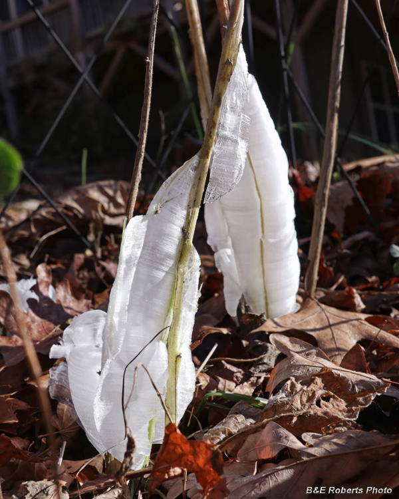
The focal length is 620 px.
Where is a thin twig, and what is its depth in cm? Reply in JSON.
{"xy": [124, 375], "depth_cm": 33.3}
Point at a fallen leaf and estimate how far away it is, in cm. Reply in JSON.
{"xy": [318, 362], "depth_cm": 39.9}
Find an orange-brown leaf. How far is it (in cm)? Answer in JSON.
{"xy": [186, 460], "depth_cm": 31.4}
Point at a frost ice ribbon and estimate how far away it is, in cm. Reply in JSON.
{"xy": [150, 304], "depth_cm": 34.3}
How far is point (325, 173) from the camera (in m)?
0.522
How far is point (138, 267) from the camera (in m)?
0.346
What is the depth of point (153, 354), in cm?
33.6
